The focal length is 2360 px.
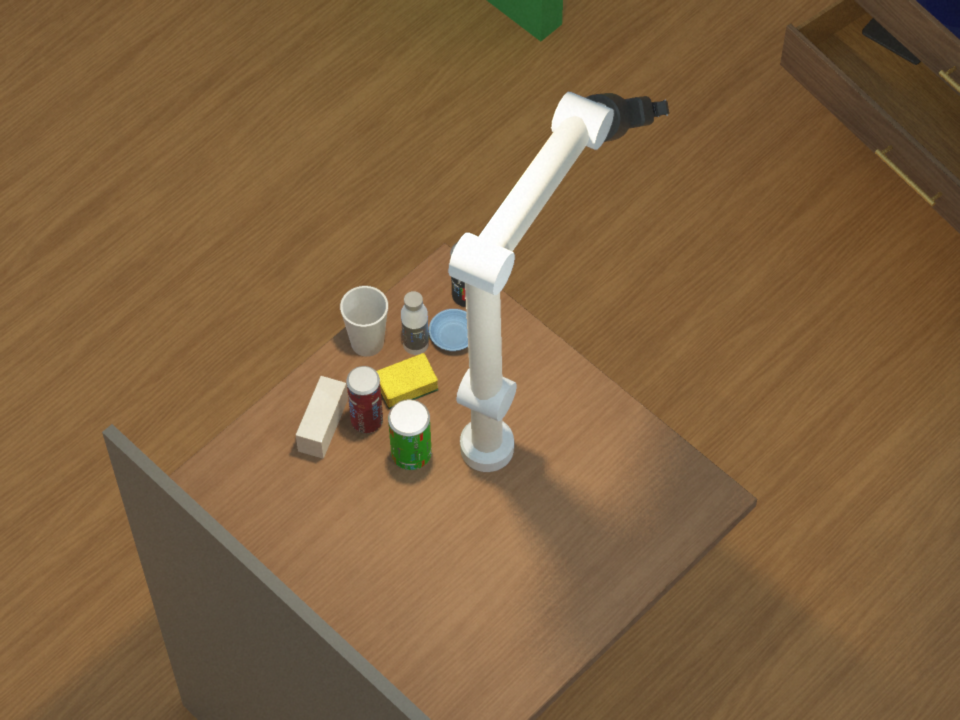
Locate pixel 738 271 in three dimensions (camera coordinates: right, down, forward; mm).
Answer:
(546, -187, 4992)

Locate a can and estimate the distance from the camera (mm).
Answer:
[410, 434], 3715 mm

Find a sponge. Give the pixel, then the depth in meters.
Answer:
(407, 380), 3.862 meters

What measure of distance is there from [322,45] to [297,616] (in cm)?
216.9

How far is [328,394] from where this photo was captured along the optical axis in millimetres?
3827

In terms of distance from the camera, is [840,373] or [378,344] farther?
[840,373]

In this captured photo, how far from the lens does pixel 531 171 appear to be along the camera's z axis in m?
3.44

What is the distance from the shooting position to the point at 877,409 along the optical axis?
481.8 cm

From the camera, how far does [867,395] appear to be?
4.83 m

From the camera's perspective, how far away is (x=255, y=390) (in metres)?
4.85

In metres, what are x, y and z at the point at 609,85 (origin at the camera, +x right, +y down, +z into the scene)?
(0.288, -0.610, 5.247)

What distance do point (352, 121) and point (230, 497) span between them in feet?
5.24

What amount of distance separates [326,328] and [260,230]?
28.8 cm

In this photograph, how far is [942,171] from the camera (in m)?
4.61

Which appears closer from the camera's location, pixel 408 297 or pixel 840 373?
pixel 408 297

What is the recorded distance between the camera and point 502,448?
3.80 m

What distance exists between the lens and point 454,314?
3951 mm

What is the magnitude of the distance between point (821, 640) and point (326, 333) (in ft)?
3.94
